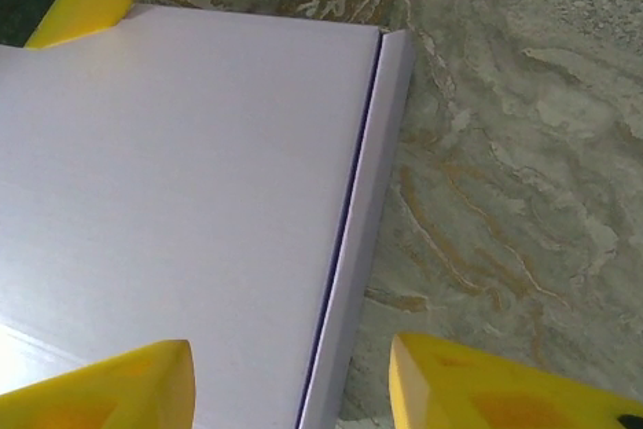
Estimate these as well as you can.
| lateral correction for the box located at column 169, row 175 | left |
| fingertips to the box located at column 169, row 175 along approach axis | 101 mm |
